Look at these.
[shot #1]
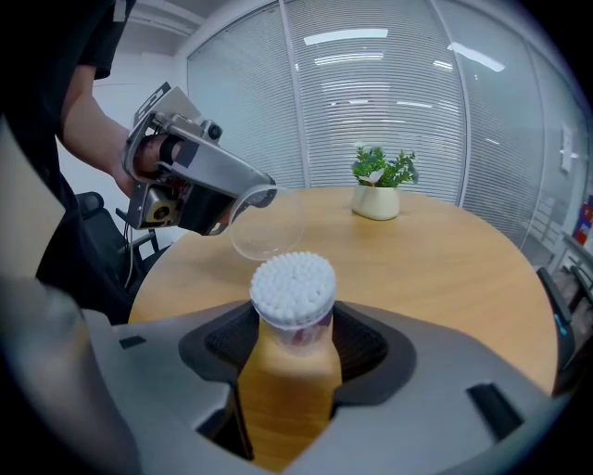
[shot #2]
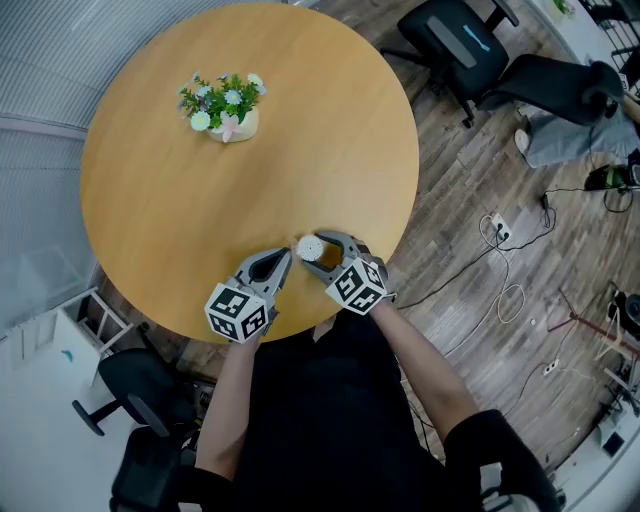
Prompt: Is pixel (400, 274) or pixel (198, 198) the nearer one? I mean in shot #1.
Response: Pixel (198, 198).

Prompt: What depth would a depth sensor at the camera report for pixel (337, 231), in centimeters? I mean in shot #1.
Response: 29.1 centimeters.

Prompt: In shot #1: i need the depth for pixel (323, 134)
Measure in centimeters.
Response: 76.7 centimeters.

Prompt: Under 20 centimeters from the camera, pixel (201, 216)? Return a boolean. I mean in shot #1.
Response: True

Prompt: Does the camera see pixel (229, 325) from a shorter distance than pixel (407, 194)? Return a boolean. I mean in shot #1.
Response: True

